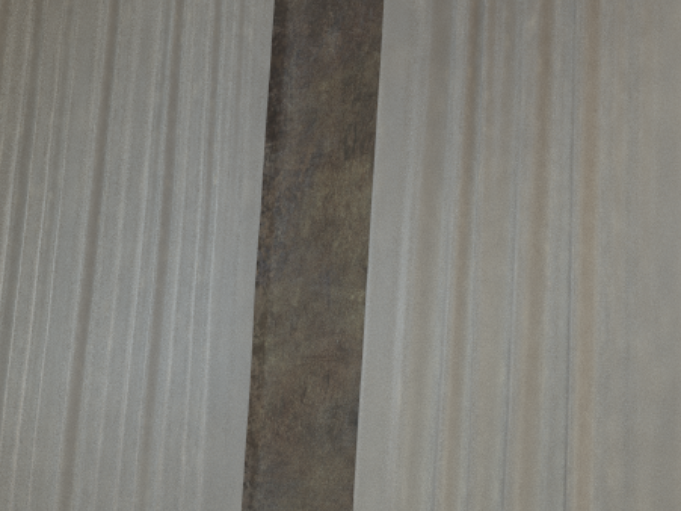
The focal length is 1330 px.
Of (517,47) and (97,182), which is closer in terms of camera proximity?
(517,47)

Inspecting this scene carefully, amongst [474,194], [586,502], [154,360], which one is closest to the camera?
[586,502]

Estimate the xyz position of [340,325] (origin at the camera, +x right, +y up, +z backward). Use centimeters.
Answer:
(0, -44, -825)

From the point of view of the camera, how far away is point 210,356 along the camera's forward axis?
340 inches

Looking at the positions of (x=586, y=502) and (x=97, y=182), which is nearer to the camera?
(x=586, y=502)

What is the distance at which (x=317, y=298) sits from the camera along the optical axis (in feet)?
27.7

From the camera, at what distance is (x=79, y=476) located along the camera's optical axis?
9191 millimetres

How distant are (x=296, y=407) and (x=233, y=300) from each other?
2.84 ft

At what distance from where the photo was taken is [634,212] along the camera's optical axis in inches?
272

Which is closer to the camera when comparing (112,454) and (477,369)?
(477,369)

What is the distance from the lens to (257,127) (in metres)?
8.98

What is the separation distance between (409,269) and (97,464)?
2738 millimetres

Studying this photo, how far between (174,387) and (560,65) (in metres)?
3.28

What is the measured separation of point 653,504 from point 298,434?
8.46 feet

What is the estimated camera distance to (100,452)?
357 inches

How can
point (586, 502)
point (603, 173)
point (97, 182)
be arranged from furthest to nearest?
point (97, 182), point (603, 173), point (586, 502)

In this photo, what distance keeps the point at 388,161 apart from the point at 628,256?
182 cm

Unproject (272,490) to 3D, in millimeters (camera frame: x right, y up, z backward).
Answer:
(-418, -1456, -8260)

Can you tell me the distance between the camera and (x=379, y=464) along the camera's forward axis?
7.57 m

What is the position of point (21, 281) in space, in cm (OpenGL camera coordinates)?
(-231, -21, -1010)

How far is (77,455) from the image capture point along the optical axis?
9.26m

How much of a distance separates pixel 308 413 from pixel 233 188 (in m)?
1.66

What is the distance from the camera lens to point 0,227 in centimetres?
1049
